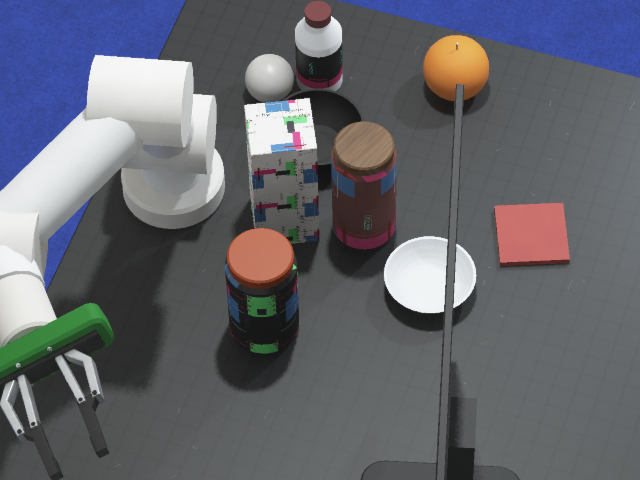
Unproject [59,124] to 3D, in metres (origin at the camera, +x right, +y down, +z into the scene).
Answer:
(-0.415, -0.184, 4.187)

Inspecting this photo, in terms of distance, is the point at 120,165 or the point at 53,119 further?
the point at 53,119

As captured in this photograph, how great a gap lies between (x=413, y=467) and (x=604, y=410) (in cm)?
22.0

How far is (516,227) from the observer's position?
9.663 ft

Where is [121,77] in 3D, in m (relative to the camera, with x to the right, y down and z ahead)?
(-0.199, -0.163, 2.638)

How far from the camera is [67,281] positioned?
292.2 centimetres

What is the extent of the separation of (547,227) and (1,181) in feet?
4.606

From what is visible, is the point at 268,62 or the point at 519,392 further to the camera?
the point at 268,62

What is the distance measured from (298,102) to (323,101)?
0.191 meters

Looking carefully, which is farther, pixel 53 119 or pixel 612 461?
pixel 53 119

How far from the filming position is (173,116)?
8.635 ft

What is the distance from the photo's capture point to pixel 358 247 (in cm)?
293.2

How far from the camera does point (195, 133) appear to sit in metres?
2.856

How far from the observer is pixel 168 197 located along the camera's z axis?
294.2cm

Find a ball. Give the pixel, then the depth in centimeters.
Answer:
[269, 78], 301.6 centimeters

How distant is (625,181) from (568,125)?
10.1 centimetres

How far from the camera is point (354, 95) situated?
3.065 meters

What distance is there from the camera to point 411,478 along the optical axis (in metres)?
2.761

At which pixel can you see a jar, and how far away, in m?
(262, 290), 2.762 m
